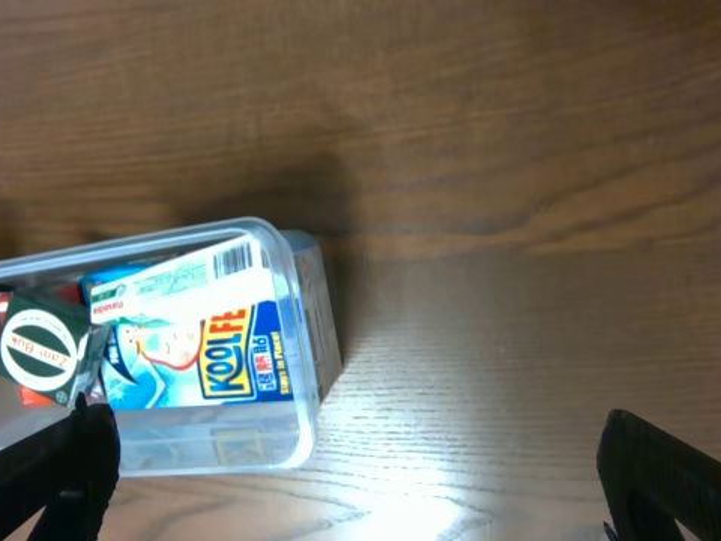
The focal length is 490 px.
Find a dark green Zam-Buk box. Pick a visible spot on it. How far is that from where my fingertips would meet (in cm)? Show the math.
Where the fingertips would meet: pixel (356, 447), depth ~ 9.5 cm
Dark green Zam-Buk box: pixel (50, 353), depth ~ 32.2 cm
Ahead = object depth - fingertip depth = 32.2 - 9.5 = 22.7 cm
Right of the fingertips ~ -20.4 cm
Down from the fingertips ~ 2.2 cm
Distance = sqrt(ahead**2 + right**2 + down**2) = sqrt(22.7**2 + (-20.4)**2 + 2.2**2) = 30.6 cm
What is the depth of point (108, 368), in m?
0.352
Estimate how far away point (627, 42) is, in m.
0.276
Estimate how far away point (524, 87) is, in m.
0.292
